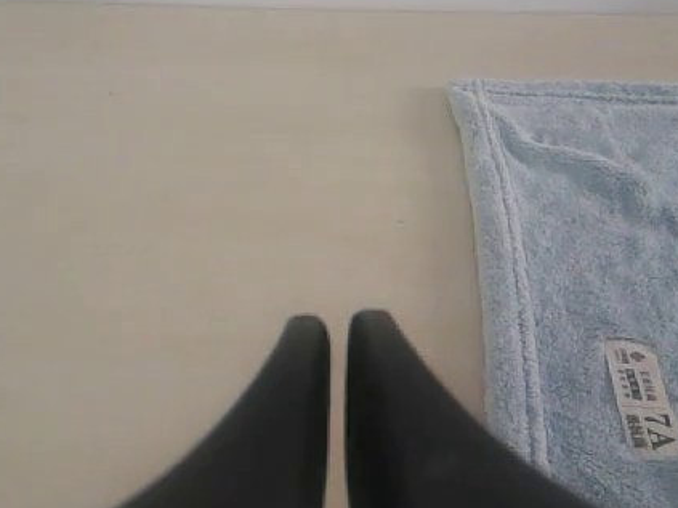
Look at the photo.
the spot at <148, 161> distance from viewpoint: 47.8 centimetres.
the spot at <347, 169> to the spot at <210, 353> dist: 16.2 centimetres.
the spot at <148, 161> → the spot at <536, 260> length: 23.7 centimetres.
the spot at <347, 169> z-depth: 47.1 centimetres.
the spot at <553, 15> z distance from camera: 65.1 centimetres.
